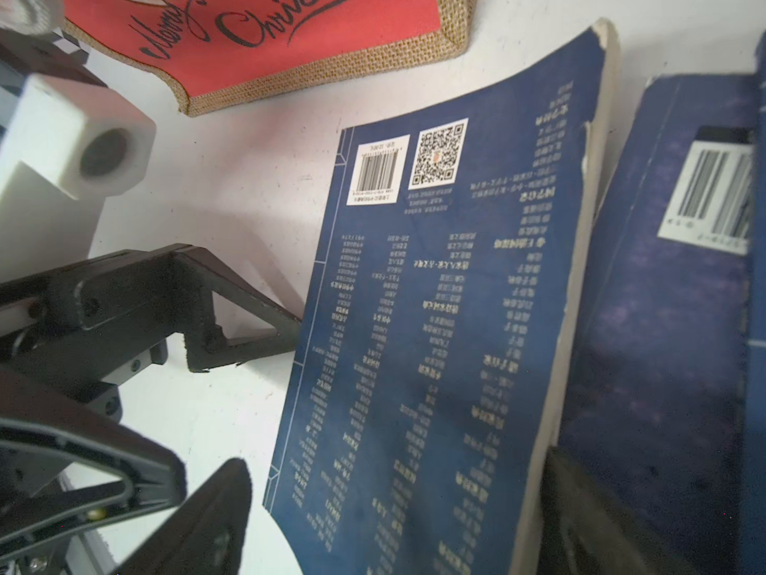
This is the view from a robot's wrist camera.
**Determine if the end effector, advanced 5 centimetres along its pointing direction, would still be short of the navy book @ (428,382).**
no

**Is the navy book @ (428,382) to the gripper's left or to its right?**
right

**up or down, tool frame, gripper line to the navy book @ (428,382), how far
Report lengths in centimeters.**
up: 0.7 centimetres

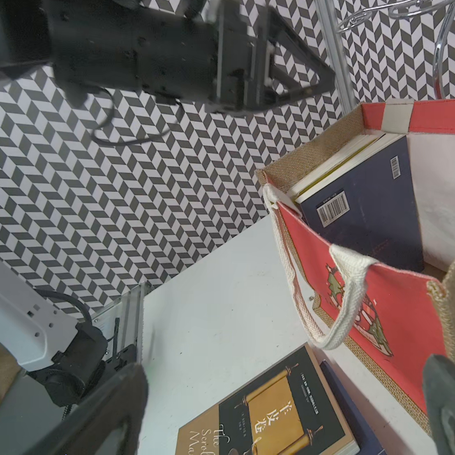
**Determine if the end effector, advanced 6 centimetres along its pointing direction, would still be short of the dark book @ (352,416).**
yes

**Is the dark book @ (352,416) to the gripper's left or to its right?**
right

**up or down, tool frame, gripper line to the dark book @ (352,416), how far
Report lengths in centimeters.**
down: 23.4 centimetres

